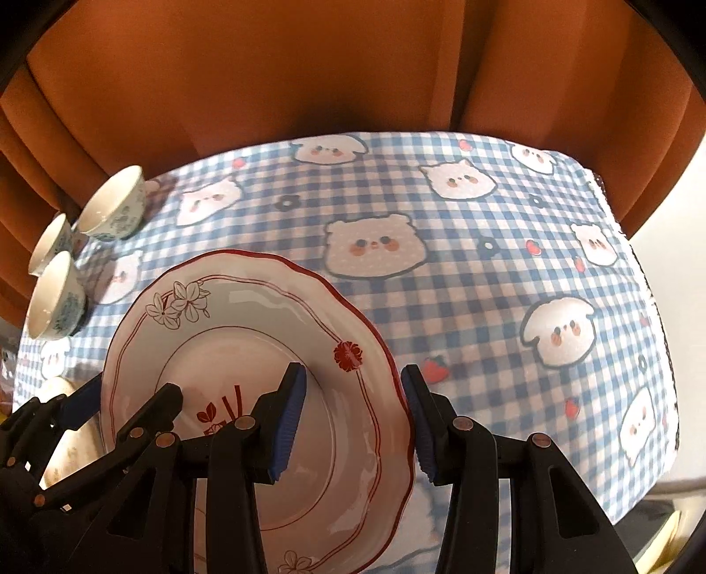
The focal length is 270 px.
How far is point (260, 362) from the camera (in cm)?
13.7
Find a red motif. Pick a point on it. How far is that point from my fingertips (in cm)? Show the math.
Where the fingertips would meet: pixel (353, 377), depth ≈ 12.9 cm
Red motif: pixel (349, 355), depth ≈ 10.7 cm
Ahead = object depth − fingertip depth = 10.7 − 12.9 = -2.2 cm
Right of the fingertips ≈ -0.2 cm
Down from the fingertips ≈ -1.6 cm
Straight-line distance = √(ahead² + right² + down²) = √((-2.2)² + (-0.2)² + (-1.6)²) = 2.7 cm
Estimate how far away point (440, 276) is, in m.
0.25
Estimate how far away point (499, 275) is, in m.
0.25
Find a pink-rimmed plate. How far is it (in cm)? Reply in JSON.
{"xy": [219, 327], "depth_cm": 14.2}
